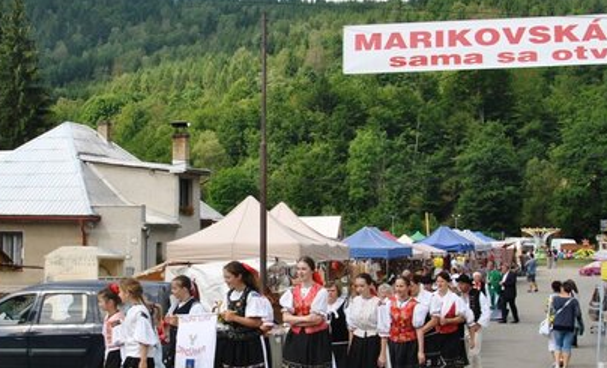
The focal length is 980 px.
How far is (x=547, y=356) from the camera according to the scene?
20375mm

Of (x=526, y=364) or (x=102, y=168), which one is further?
(x=102, y=168)

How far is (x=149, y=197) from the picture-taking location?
37534 millimetres

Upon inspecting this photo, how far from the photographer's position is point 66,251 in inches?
979

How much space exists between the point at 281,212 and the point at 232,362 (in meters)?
17.6

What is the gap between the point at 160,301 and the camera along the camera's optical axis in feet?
49.8

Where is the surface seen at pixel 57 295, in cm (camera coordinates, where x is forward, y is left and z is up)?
(1449, 363, -164)

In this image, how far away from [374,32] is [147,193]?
2497 centimetres

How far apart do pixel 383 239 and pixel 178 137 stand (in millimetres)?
10550

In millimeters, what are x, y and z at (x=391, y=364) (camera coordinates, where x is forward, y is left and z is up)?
(12196, -1097, -2252)

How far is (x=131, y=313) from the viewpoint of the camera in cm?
1001

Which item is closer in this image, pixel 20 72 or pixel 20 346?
pixel 20 346

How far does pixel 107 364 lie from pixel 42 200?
24287 mm

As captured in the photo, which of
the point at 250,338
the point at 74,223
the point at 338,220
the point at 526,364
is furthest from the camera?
the point at 338,220

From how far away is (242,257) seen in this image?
71.2ft

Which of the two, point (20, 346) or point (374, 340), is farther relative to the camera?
point (20, 346)

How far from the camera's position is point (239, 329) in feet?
34.6

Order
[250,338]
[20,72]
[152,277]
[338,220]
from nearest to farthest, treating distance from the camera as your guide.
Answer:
1. [250,338]
2. [152,277]
3. [338,220]
4. [20,72]

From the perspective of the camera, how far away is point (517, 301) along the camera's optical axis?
132 feet

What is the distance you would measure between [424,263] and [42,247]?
17.5 m

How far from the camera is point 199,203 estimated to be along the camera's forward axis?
40550mm

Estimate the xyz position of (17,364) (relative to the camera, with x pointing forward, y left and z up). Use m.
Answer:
(14.18, 4.15, -2.61)

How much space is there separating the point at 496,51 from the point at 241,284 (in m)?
5.27
